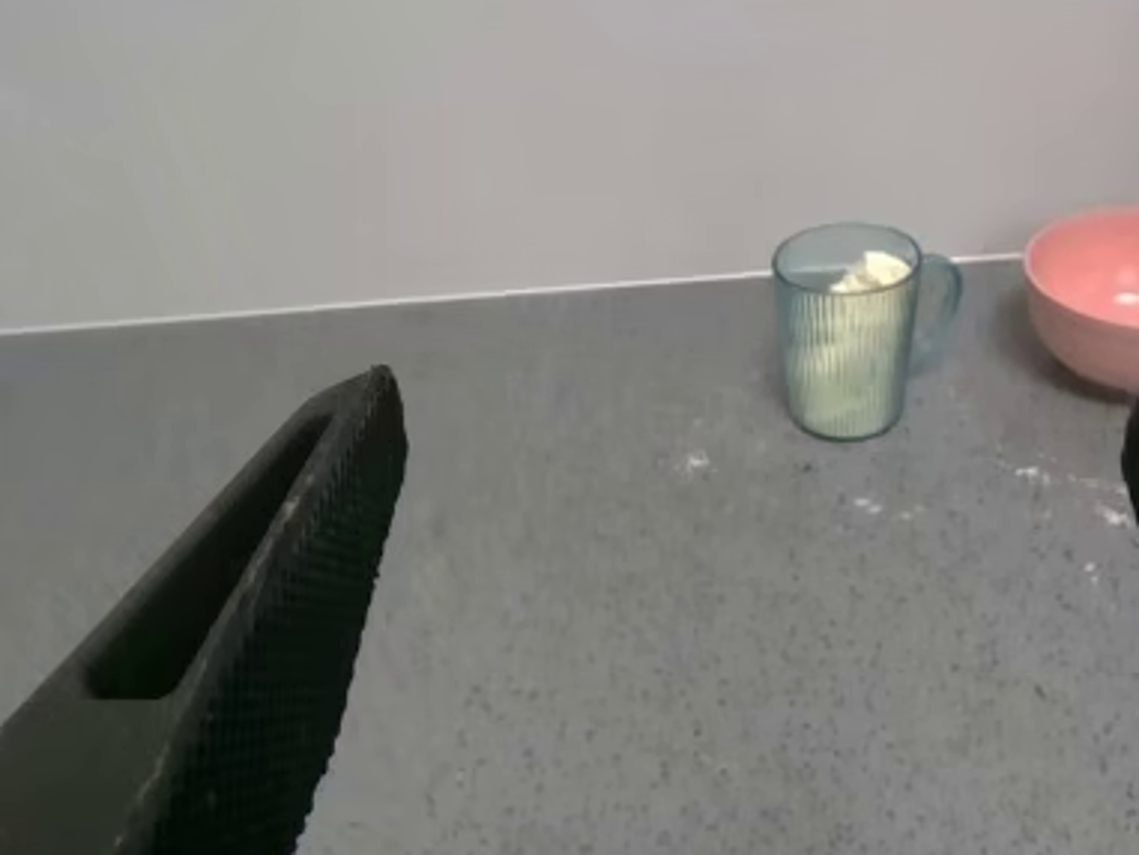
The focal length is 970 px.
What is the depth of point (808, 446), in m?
0.589
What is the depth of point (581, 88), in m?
0.683
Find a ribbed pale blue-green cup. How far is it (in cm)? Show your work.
Position in the image: (847, 333)
Edges: (866, 225), (866, 437)
Apparent size = 437 − 225 = 212 px
Real size ≈ 12.6 cm
Depth = focal length × real size ÷ apparent size = 970 × 12.6 ÷ 212 = 57.7 cm
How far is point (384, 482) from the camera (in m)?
0.113
